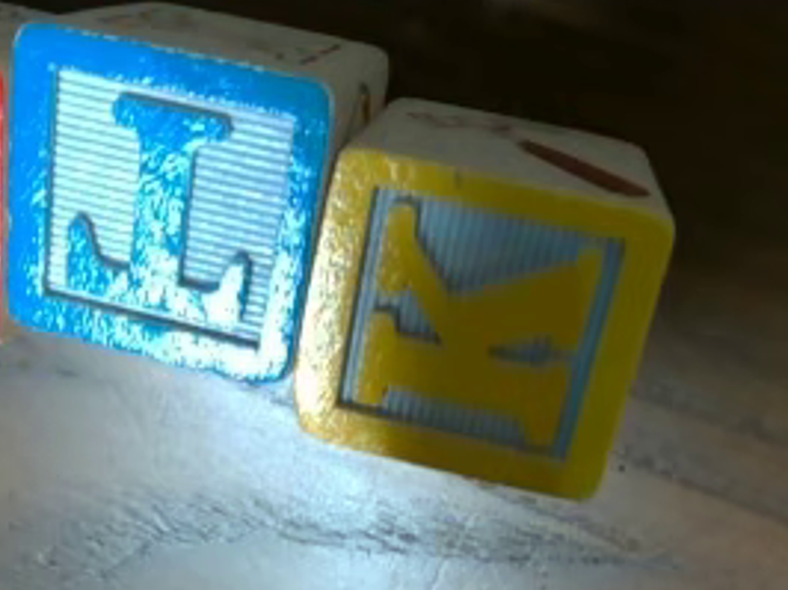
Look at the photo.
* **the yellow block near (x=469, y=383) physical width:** 30 millimeters
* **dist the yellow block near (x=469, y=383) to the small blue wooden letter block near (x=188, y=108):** 35 millimeters
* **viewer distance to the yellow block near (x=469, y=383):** 88 millimeters
